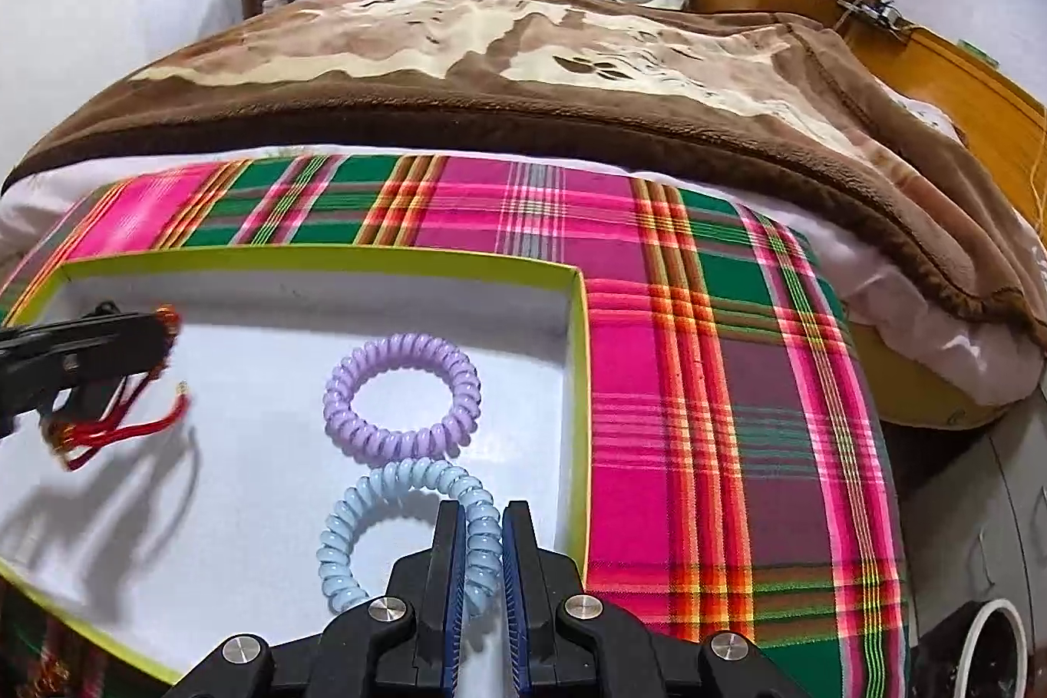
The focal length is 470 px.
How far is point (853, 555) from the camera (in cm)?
12.6
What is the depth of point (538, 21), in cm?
81.3
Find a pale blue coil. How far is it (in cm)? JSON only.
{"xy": [403, 477], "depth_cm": 13.8}
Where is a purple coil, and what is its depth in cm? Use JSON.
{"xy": [360, 438], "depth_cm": 14.9}
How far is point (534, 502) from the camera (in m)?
0.144
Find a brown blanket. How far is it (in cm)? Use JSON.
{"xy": [757, 102], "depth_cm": 60.8}
